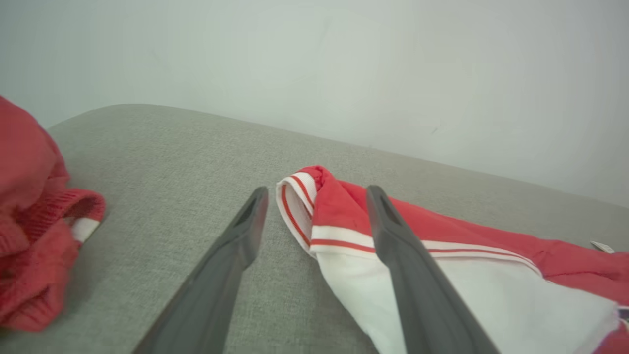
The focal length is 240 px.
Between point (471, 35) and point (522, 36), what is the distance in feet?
0.293

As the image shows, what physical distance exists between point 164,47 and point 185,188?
16.82 inches

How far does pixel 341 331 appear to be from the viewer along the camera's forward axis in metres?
0.147

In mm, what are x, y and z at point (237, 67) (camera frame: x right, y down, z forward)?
(-157, -245, 478)

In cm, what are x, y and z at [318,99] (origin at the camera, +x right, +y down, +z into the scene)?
(0.8, -18.6, 49.8)

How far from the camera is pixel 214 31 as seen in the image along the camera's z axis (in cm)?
44.6

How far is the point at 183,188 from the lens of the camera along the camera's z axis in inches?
8.40

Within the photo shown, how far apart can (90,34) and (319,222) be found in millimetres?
656

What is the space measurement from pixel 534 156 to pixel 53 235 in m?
0.745

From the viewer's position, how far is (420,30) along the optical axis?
1.348 feet

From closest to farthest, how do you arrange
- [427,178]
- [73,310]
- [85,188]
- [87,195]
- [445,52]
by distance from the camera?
[73,310] → [87,195] → [85,188] → [427,178] → [445,52]

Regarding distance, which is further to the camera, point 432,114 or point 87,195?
point 432,114

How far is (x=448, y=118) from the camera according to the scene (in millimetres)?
491

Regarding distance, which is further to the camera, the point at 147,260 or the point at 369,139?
the point at 369,139

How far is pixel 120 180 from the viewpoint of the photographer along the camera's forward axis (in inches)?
8.25

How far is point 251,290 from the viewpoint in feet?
0.510

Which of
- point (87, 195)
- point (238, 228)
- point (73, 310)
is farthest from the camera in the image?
point (87, 195)

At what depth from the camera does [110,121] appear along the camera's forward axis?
29.4 centimetres

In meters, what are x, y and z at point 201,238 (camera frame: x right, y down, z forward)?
(-0.085, 0.038, 0.177)

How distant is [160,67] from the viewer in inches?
19.42

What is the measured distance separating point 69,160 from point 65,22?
1.589 ft

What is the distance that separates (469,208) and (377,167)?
0.387ft

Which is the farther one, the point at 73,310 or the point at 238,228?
the point at 73,310
